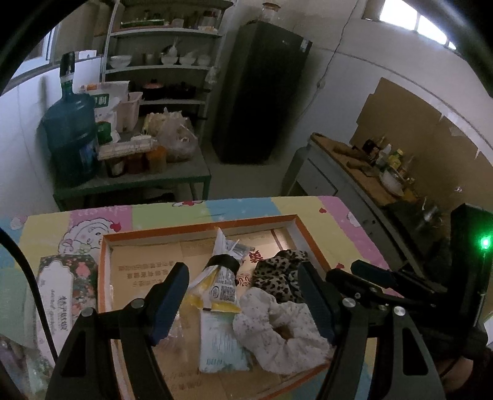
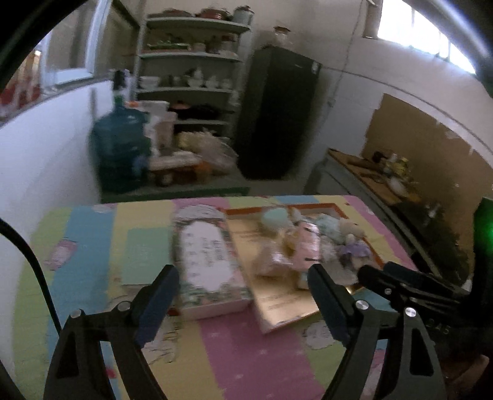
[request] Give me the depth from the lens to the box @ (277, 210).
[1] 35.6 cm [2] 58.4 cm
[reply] 1
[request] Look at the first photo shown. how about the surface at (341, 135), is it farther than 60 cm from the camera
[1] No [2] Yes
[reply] 2
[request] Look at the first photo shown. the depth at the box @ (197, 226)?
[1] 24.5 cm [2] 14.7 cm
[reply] 1
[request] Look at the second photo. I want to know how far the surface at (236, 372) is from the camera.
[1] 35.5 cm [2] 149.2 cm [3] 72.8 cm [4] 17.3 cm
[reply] 4
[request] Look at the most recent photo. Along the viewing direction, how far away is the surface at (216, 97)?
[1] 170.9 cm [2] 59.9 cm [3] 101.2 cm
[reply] 1
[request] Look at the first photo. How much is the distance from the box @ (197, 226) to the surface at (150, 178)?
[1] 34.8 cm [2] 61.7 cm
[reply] 2
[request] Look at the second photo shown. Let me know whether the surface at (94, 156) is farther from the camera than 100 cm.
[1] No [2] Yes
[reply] 1
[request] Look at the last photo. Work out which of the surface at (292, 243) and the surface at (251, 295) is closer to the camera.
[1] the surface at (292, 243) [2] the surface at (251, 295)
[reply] 2
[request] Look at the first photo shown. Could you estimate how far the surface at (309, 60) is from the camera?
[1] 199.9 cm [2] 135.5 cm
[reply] 2
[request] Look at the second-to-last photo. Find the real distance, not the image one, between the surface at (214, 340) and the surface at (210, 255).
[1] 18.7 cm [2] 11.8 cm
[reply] 2
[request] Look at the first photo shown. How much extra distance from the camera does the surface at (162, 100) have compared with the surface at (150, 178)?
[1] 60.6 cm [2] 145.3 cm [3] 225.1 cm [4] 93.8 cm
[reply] 1
